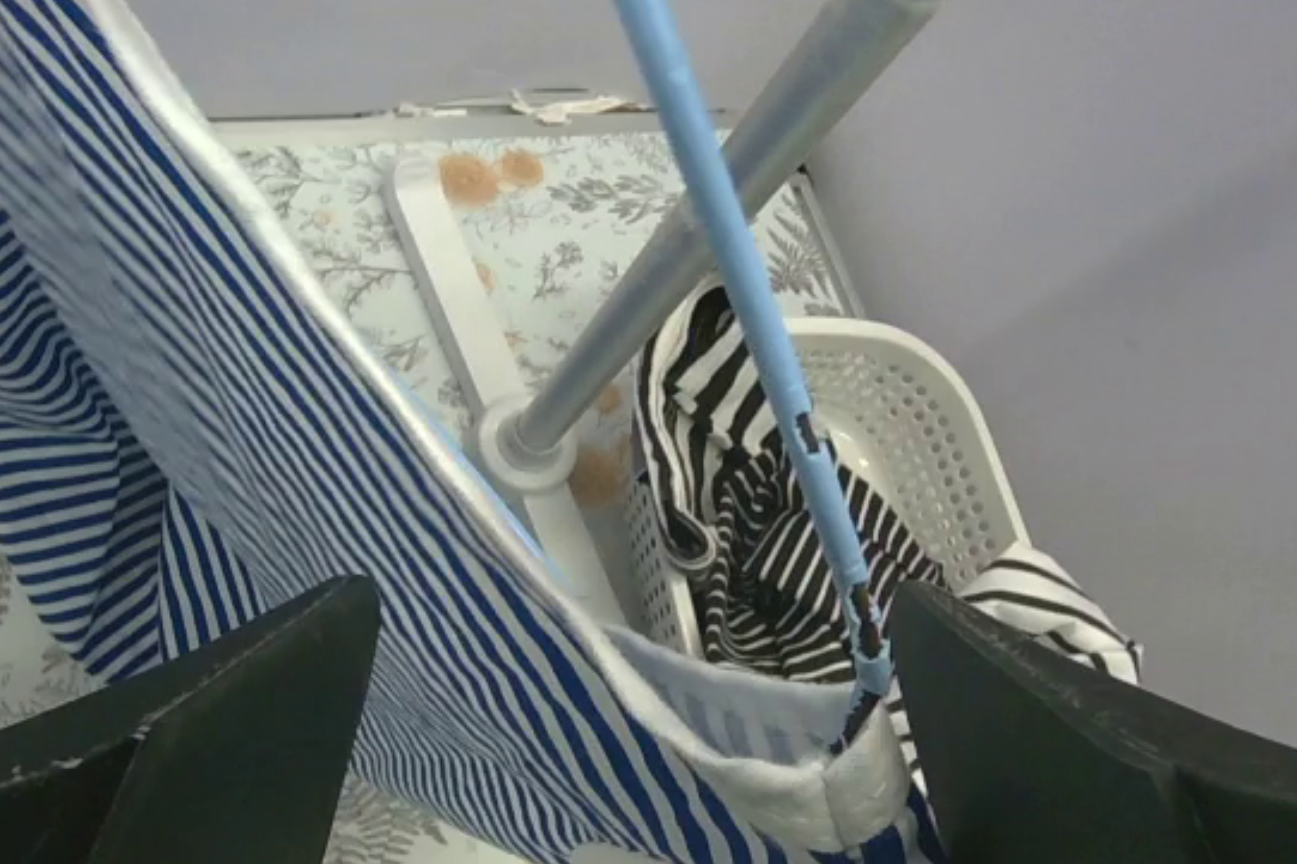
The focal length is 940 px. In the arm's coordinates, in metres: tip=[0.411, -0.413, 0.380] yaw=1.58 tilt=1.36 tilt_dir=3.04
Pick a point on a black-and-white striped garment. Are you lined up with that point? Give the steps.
Black-and-white striped garment: at (740, 534)
Going straight down, the gripper lands at: (302, 824)
Offset right in the image: about 0.174 m
Offset up in the image: about 0.136 m
Image right, in the arm's axes = (cos(yaw), sin(yaw)) = (cos(1.58), sin(1.58)) = (-0.009, 1.000)
Image up, in the arm's axes = (-sin(yaw), cos(yaw)) = (-1.000, -0.009)
Move = offset right * image right + offset up * image up = 0.174 * (-0.009, 1.000) + 0.136 * (-1.000, -0.009) = (-0.138, 0.173) m
Goal = tip + move = (0.411, -0.413) + (-0.138, 0.173) = (0.273, -0.240) m
Length of the move = sqrt((-0.138)^2 + 0.173^2) = 0.221 m
Lined up (within 0.02 m)? 0.221 >= 0.02, so no
